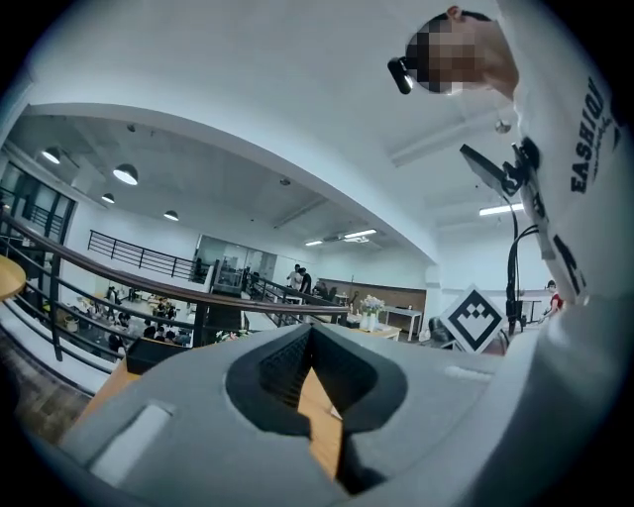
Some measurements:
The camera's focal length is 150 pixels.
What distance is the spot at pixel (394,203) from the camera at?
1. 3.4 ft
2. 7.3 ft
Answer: 2.
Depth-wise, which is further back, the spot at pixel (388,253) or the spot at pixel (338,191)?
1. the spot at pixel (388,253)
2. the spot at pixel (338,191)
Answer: 1.
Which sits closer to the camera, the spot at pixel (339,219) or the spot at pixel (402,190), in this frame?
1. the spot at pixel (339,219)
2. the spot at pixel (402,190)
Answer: 2.
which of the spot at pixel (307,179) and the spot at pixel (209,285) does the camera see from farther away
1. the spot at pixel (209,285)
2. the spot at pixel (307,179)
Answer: 1.
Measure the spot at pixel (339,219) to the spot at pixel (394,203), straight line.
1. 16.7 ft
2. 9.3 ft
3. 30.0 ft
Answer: 2.
